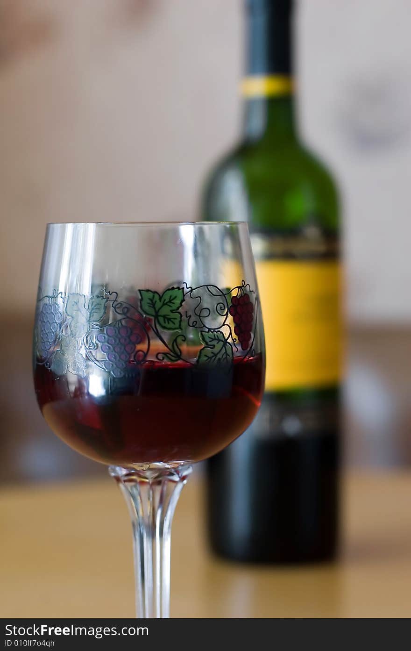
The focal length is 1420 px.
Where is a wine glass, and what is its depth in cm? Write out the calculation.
Pixel: (147, 362)
Edge pixels: (144, 225), (154, 616)
Size in the image = √((154 − 144)² + (616 − 225)²) = 391 px
Actual size ≈ 13.7 cm
Distance from the camera = focal length × actual size / size in the image = 1420 × 13.7 / 391 = 49.8 cm
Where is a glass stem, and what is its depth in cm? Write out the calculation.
Pixel: (152, 530)
Edge pixels: (151, 468), (152, 618)
Size in the image = √((152 − 151)² + (618 − 468)²) = 150 px
Actual size ≈ 5.4 cm
Distance from the camera = focal length × actual size / size in the image = 1420 × 5.4 / 150 = 51.1 cm
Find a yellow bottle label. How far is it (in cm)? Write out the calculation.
Pixel: (301, 321)
Edge pixels: (297, 261), (305, 385)
Size in the image = √((305 − 297)² + (385 − 261)²) = 124 px
Actual size ≈ 6.0 cm
Distance from the camera = focal length × actual size / size in the image = 1420 × 6.0 / 124 = 68.7 cm
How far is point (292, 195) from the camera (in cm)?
71.3
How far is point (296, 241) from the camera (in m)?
0.691
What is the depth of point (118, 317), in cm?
49.0
